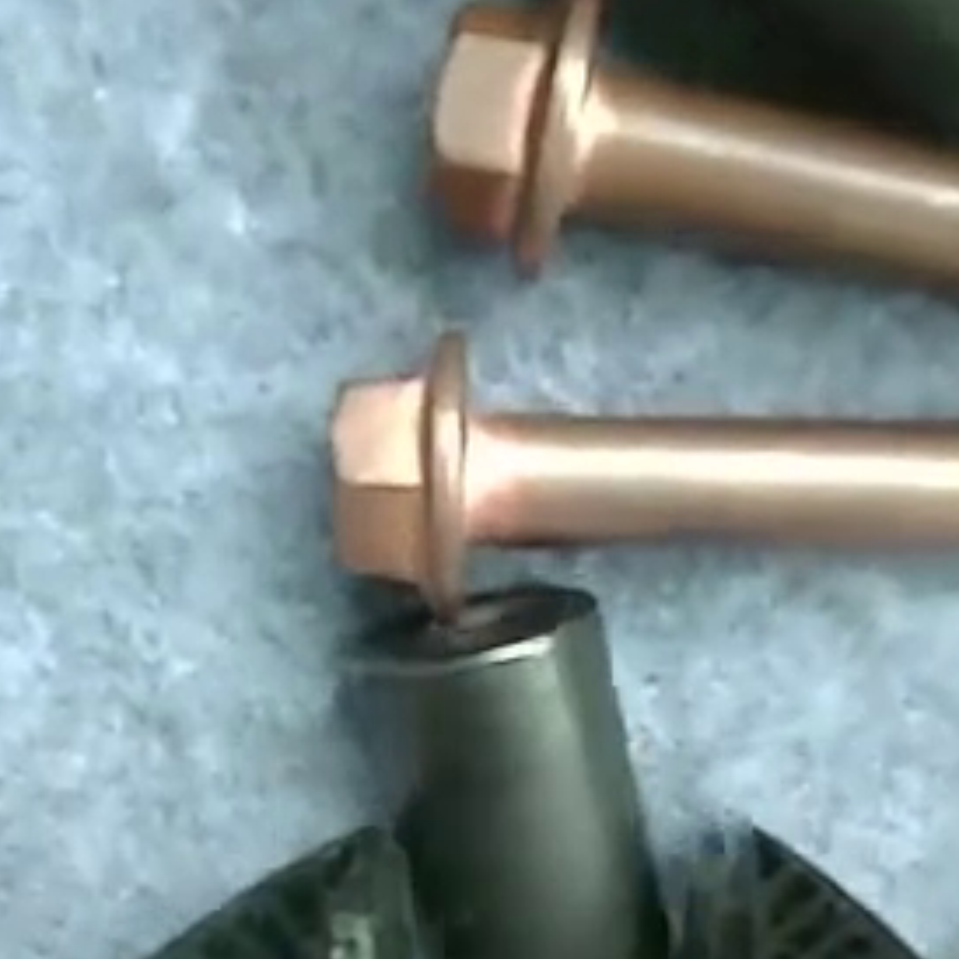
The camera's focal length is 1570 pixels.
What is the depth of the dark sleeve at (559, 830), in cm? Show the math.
Physical span ≈ 1.6 cm
Edges: (412, 864), (641, 812)
Span in pixels = √((641 − 412)² + (864 − 812)²) = 235 px
Depth = focal length × physical span ÷ span in pixels = 1570 × 1.6 ÷ 235 = 10.7 cm
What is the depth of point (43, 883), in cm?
12.7
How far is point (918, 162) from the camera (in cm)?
10.4
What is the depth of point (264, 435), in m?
0.119
